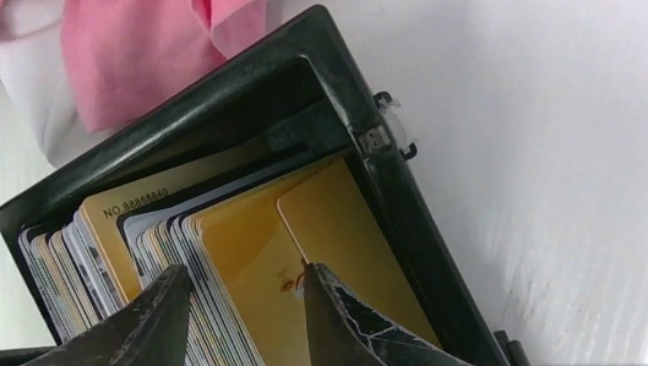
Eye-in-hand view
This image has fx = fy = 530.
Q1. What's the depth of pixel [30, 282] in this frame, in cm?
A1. 15.5 cm

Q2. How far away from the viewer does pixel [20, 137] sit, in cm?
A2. 23.8 cm

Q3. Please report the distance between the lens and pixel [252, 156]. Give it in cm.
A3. 20.0 cm

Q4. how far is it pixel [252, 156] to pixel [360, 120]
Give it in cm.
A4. 7.6 cm

